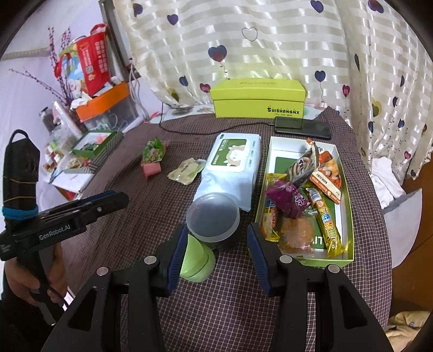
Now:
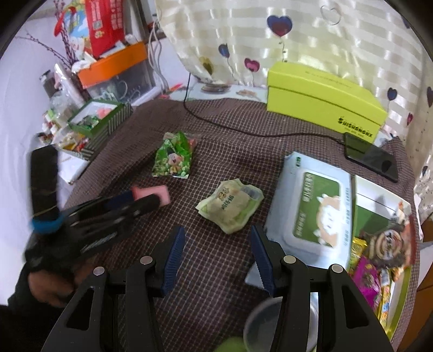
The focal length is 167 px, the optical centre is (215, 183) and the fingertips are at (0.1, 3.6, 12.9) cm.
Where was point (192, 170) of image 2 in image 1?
[166, 159]
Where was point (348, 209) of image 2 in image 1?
[253, 150]
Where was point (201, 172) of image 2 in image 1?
[171, 160]
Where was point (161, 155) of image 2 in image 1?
[146, 152]
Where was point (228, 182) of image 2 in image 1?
[186, 160]
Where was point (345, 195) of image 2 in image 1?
[251, 144]
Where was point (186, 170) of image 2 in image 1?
[161, 156]
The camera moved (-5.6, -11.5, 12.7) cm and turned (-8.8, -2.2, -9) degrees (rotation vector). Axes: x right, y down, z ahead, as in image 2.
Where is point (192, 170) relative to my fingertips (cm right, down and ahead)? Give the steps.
Same point in image 1: (166, 159)
Lens distortion: small
With the camera's turn undone = (166, 159) rotated by (8.8, 2.2, 9) degrees = (178, 125)
Parallax in y = 125 - 170 = -45 px
Pixels from centre = 125 - 183 = -58 px
Depth = (focal length · move down - pixels from centre · move ahead) / parallax = (167 · (-11.5) - (-58) · 12.7) / (-45) = (-1920.5 - (-736.6)) / (-45) = -1183.9 / (-45) = 26.3 cm
Right of the camera ≈ -3.6 cm
Down from the camera ≈ -2.2 cm
From the fingertips = (right, down, depth) - fingertips = (-3.6, -2.2, 26.3) - (0.1, 3.6, 12.9) = (-3.7, -5.8, 13.4) cm
Is that point where the fingertips would close? no
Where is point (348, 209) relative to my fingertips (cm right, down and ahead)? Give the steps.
Same point in image 1: (253, 150)
Lens distortion: too large to triangulate
Depth by eye ≈ 13.5 cm
Right of the camera ≈ 14.2 cm
Down from the camera ≈ 2.8 cm
From the fingertips = (right, down, depth) - fingertips = (14.2, 2.8, 13.5) - (0.1, 3.6, 12.9) = (14.1, -0.8, 0.6) cm
Is that point where the fingertips would close? no
